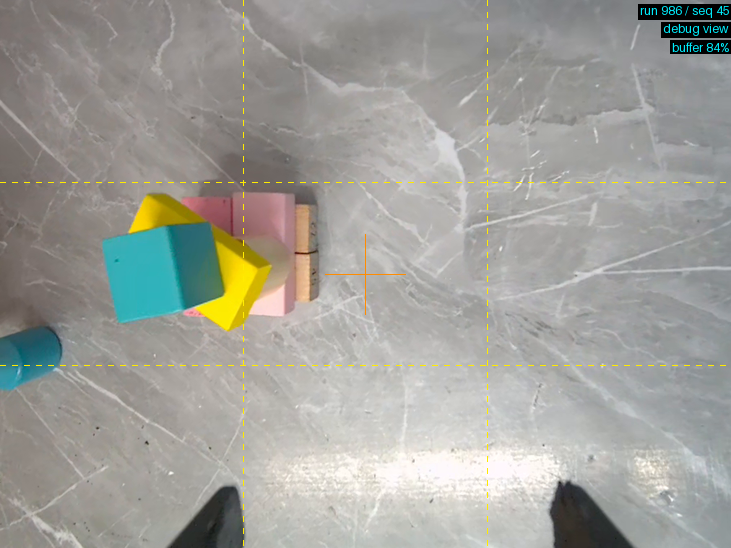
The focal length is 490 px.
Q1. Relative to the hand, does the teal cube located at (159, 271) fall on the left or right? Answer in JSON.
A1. {"answer": "left"}

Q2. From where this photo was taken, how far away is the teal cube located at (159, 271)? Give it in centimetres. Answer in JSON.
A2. {"answer_cm": 18}

